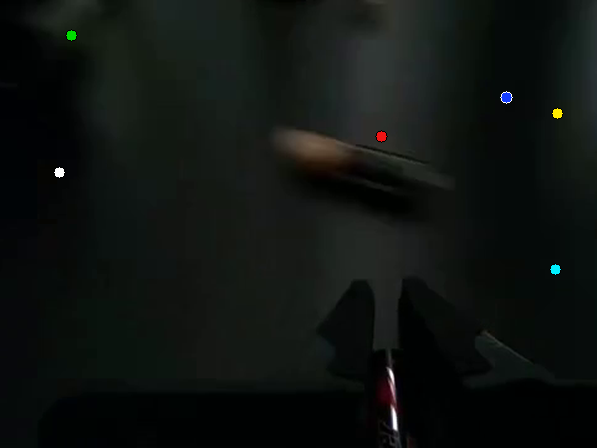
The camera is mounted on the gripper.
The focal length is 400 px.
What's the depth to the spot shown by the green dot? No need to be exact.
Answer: 25 cm
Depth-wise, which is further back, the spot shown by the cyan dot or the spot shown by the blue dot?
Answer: The spot shown by the blue dot
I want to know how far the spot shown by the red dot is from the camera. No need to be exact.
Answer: 16 cm
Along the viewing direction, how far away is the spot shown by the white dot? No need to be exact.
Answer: 17 cm
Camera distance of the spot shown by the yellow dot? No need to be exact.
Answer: 16 cm
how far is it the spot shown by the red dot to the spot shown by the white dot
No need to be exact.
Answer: 13 cm
